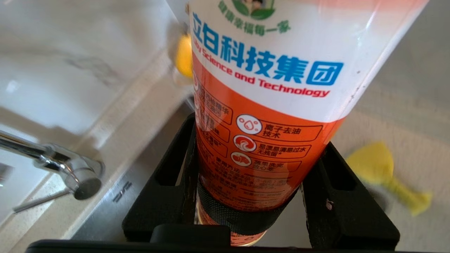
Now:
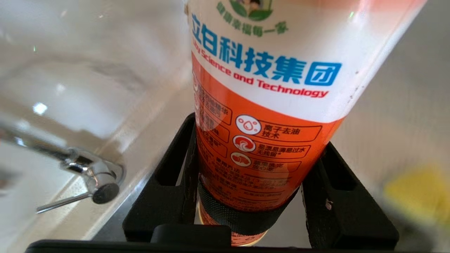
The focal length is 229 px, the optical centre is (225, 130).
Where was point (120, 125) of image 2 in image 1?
[95, 120]
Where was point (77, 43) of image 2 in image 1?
[49, 35]
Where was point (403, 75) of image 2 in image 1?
hidden
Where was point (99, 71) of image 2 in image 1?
[73, 65]
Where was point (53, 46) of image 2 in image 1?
[22, 38]
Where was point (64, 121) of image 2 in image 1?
[36, 117]
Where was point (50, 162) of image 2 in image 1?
[23, 160]
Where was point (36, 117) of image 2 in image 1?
[5, 113]
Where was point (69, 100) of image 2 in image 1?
[41, 95]
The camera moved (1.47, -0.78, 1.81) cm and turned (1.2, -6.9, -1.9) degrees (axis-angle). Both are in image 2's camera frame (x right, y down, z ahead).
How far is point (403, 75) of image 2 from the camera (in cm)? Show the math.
Same point in image 1: hidden, so can't triangulate
Depth: about 27.6 cm
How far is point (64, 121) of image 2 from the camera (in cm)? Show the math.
Same point in image 1: (36, 117)
Lens distortion: small
Corrected for the turn = (36, 117) rotated by (-1.2, 6.9, 1.9) degrees = (79, 117)
Shift in x = 79 - 64 = 15 px
Pixels from centre = 79 - 225 = -146 px
Depth = (focal length * move right - pixels from centre * move ahead) / shift = (229 * 1.47 - (-146) * 1.81) / 15 = (336.63 - (-264.26)) / 15 = 600.89 / 15 = 40.1 cm
